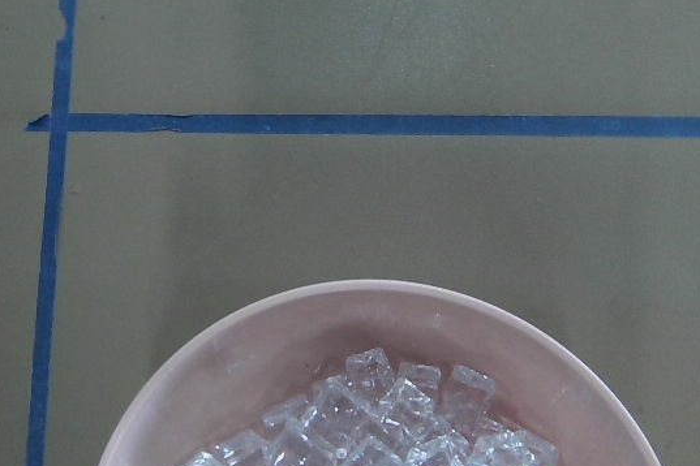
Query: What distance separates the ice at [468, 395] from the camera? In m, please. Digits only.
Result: 0.263
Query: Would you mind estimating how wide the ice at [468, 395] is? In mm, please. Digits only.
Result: 19
